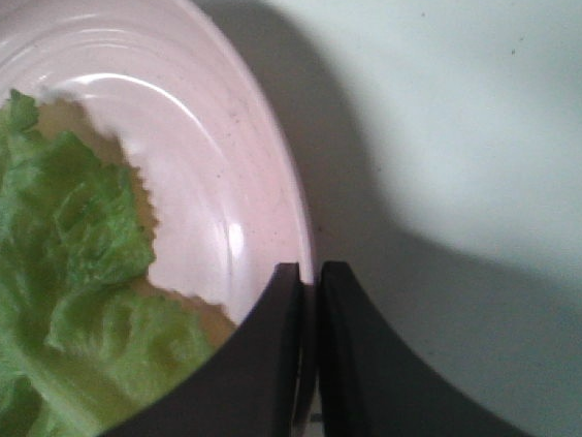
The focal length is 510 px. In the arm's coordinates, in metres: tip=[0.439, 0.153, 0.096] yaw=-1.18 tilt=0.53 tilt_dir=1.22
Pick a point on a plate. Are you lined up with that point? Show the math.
Plate: at (85, 29)
Spot straight below the gripper: (313, 302)
Offset right in the picture ≈ -0.092 m
Offset up in the picture ≈ 0.074 m
Picture right, in the arm's axes = (cos(yaw), sin(yaw)) = (cos(-1.18), sin(-1.18)) = (0.381, -0.925)
Picture up, in the arm's axes = (-sin(yaw), cos(yaw)) = (0.925, 0.381)
Move = offset right × picture right + offset up × picture up = -0.092 × (0.381, -0.925) + 0.074 × (0.925, 0.381) = (0.033, 0.113) m
New position = tip + move = (0.439, 0.153) + (0.033, 0.113) = (0.472, 0.266) m
Distance to move = √(0.033² + 0.113²) = 0.118 m
Lined up (within 0.02 m)? 0.118 ≥ 0.02, so no
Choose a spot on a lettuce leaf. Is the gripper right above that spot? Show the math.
Lettuce leaf: at (83, 349)
Spot straight below the gripper: (313, 302)
Offset right in the picture ≈ -0.075 m
Offset up in the picture ≈ -0.024 m
Picture right, in the arm's axes = (cos(yaw), sin(yaw)) = (cos(-1.18), sin(-1.18)) = (0.381, -0.925)
Picture up, in the arm's axes = (-sin(yaw), cos(yaw)) = (0.925, 0.381)
Move = offset right × picture right + offset up × picture up = -0.075 × (0.381, -0.925) + (-0.024) × (0.925, 0.381) = (-0.051, 0.060) m
New position = tip + move = (0.439, 0.153) + (-0.051, 0.060) = (0.388, 0.213) m
Distance to move = √((-0.051)² + 0.060²) = 0.079 m
Lined up (within 0.02 m)? 0.079 ≥ 0.02, so no
